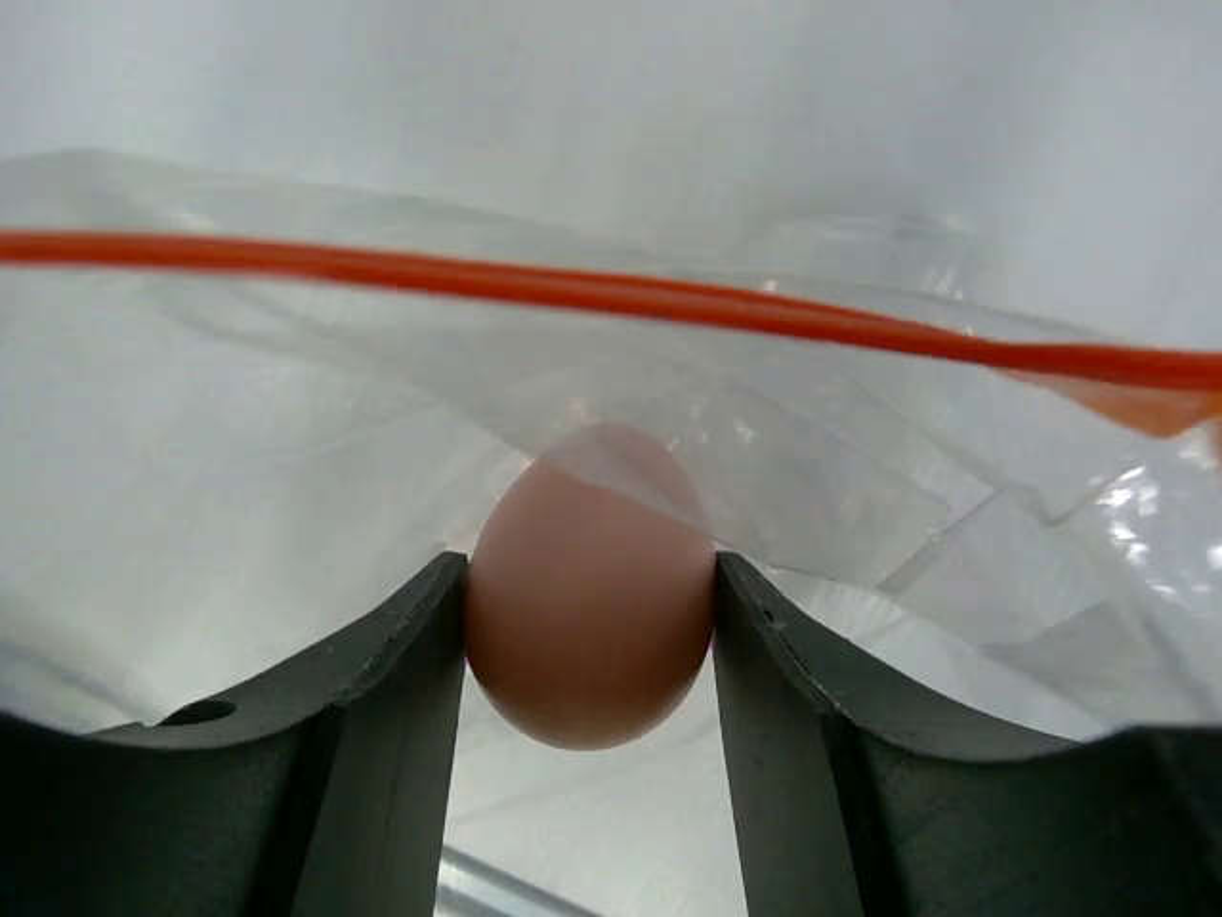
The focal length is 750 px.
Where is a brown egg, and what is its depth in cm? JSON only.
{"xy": [587, 621], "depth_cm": 11.7}
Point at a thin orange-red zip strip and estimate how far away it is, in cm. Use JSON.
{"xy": [541, 287], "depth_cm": 22.0}
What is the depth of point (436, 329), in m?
0.226
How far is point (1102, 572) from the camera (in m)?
0.213
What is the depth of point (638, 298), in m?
0.218
